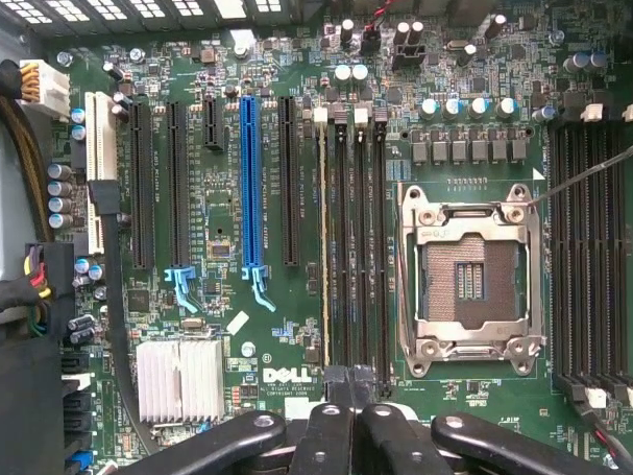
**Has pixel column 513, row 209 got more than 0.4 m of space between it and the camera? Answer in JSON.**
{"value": false}

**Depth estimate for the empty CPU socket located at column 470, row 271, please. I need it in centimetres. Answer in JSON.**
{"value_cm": 22}

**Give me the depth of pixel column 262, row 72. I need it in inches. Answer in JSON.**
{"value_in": 9}

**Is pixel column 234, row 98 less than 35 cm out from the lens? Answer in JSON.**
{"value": true}

